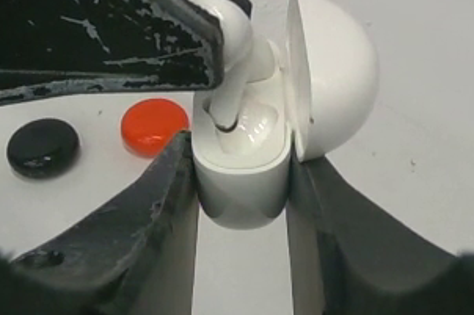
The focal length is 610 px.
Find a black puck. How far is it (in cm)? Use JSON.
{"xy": [44, 148], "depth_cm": 41.4}
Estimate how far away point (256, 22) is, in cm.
56.9
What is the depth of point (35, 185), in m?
0.41
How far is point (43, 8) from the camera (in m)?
0.10
